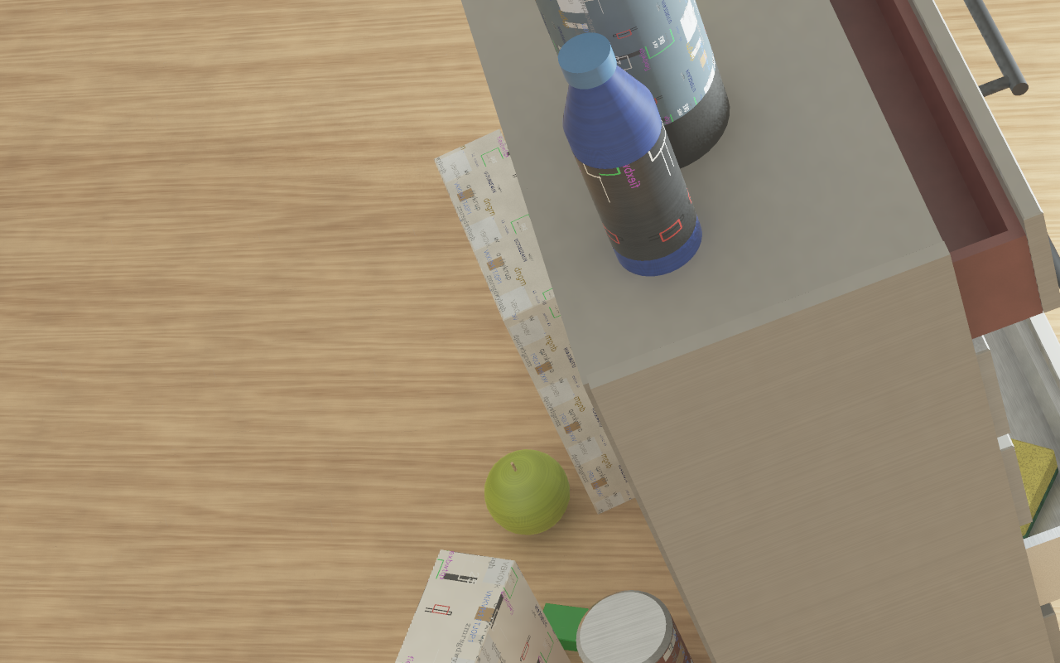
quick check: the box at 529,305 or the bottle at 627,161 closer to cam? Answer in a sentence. Measured from the camera, the closer of the box at 529,305 and the bottle at 627,161 is the bottle.
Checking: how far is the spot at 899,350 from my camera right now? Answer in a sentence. Looking through the camera, the spot at 899,350 is about 1.47 metres away.
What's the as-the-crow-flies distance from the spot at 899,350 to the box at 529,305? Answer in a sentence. The real-world distance between the spot at 899,350 and the box at 529,305 is approximately 0.44 metres.
